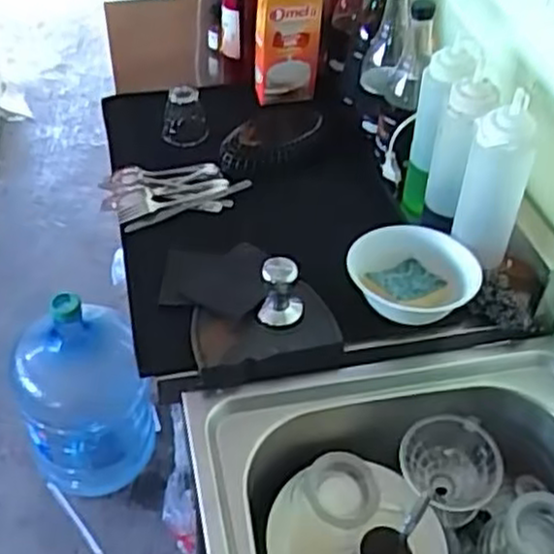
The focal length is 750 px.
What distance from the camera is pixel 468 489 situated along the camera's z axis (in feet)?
3.194

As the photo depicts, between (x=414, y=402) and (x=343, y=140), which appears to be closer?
(x=414, y=402)

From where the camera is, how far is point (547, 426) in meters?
0.960

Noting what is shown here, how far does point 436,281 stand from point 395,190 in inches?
10.05

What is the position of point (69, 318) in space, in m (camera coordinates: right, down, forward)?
(-0.401, 0.080, 1.443)

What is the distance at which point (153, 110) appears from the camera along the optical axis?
125.6 cm

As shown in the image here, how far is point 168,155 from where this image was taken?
1.223 meters

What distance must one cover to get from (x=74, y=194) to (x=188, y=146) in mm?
1396

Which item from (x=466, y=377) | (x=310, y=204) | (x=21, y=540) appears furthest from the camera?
(x=21, y=540)

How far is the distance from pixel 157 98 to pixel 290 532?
763mm

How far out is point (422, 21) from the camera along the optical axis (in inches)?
39.86

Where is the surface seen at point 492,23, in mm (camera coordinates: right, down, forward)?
(323, -380, 1125)

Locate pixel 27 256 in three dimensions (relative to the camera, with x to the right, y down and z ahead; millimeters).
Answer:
(-778, -63, 2317)

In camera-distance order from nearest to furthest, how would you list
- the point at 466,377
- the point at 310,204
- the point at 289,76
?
1. the point at 466,377
2. the point at 310,204
3. the point at 289,76

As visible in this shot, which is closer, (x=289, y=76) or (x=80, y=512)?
(x=289, y=76)

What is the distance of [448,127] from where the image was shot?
966 mm

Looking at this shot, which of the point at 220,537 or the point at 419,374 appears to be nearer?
the point at 220,537

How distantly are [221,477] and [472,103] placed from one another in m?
0.534

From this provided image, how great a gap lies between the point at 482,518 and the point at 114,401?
0.864 m

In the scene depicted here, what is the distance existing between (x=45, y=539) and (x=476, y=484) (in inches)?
41.35

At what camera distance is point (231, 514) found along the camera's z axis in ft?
2.804

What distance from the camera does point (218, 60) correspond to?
1497 mm

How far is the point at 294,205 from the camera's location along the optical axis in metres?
1.130
